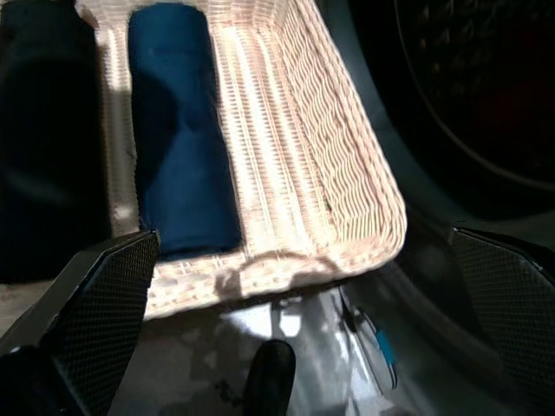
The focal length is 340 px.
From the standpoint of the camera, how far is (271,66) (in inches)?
14.08

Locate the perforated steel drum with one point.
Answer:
(511, 94)

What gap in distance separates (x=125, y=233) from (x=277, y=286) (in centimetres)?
13.7

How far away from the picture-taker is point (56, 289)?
0.072 metres

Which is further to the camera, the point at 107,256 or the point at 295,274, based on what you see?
the point at 295,274

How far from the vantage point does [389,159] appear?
31.0cm

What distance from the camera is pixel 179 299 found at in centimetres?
21.3

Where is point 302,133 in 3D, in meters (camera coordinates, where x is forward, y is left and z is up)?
(0.334, -0.026, 0.072)

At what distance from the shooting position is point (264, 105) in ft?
1.128

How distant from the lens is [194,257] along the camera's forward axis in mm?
262

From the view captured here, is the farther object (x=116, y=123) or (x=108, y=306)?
(x=116, y=123)

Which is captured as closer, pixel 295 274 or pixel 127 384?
pixel 295 274

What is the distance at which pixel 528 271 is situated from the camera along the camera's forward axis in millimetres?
72

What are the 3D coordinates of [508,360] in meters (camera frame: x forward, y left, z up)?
(0.079, -0.055, -0.037)

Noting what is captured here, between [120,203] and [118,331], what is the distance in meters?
0.223

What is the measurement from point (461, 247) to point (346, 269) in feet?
0.456

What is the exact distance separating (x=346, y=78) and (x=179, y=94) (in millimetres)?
146

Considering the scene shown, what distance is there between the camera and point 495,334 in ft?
0.274
